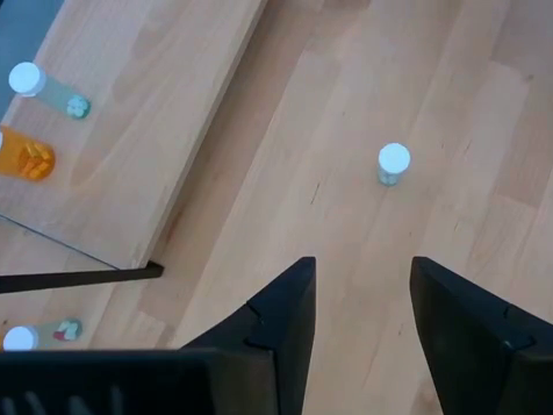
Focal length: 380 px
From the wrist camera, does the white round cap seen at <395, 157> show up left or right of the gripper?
right

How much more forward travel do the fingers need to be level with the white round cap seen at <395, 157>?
22.2 centimetres

